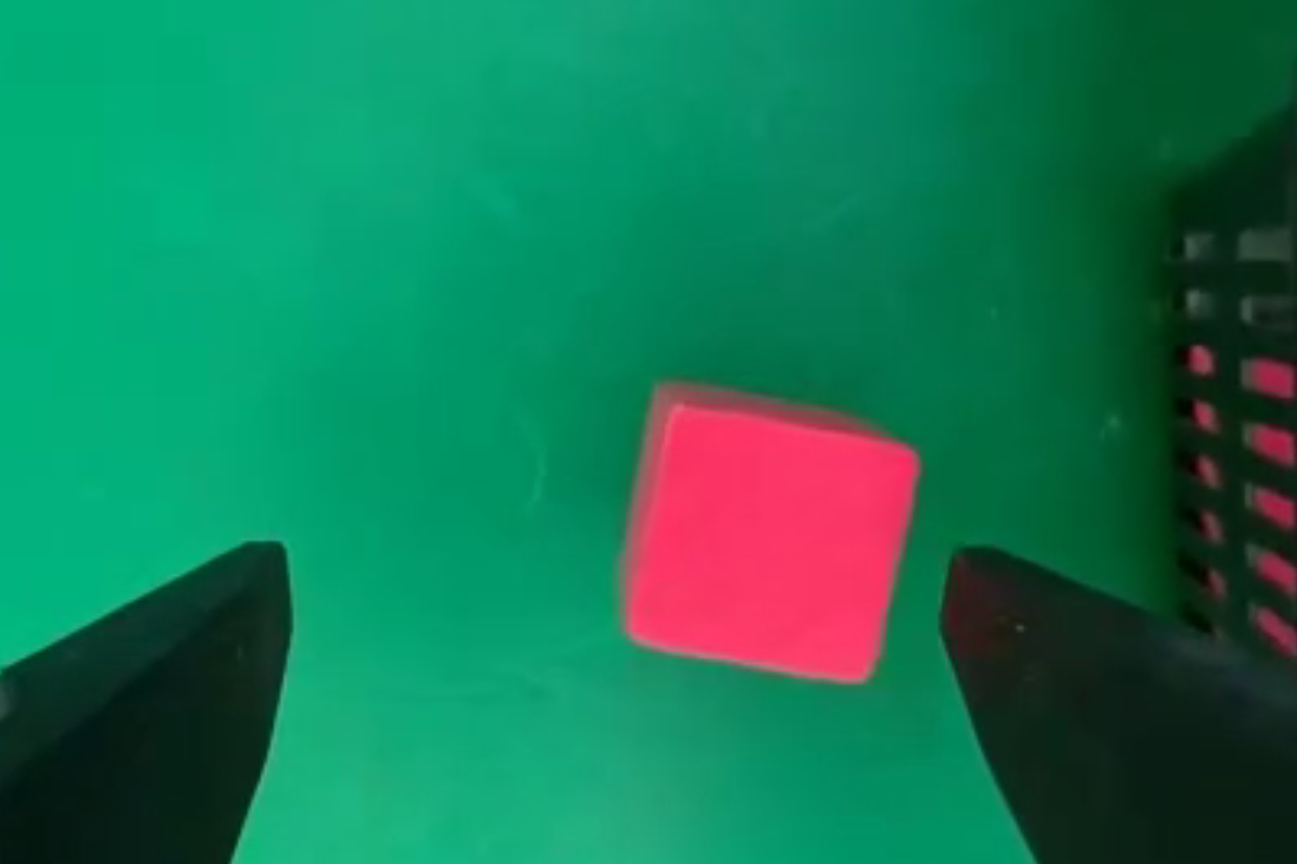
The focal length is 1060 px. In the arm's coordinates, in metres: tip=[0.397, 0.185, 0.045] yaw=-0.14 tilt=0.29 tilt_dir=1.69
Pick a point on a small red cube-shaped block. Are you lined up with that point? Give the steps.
Small red cube-shaped block: at (770, 533)
Going straight down, the gripper lands at: (626, 579)
Gap right in the picture ~ 0.016 m
Gap up in the picture ~ 0.005 m
Picture right, in the arm's axes = (cos(yaw), sin(yaw)) = (cos(-0.14), sin(-0.14)) = (0.990, -0.140)
Picture up, in the arm's axes = (-sin(yaw), cos(yaw)) = (0.140, 0.990)
Move = gap right * picture right + gap up * picture up = 0.016 * (0.990, -0.140) + 0.005 * (0.140, 0.990) = (0.017, 0.003) m
New position = tip + move = (0.397, 0.185) + (0.017, 0.003) = (0.414, 0.188) m
Length of the move = sqrt(0.017**2 + 0.003**2) = 0.017 m
Lined up (within 0.02 m)? 0.017 < 0.02, so yes
